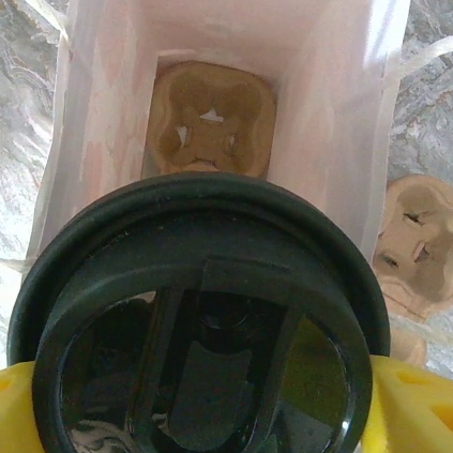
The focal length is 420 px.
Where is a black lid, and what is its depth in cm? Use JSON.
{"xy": [200, 315], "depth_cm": 7.9}
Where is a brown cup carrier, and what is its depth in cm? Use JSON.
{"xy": [436, 235], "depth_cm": 39.2}
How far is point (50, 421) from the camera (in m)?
0.082
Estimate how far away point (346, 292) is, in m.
0.095
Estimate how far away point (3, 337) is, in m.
0.400
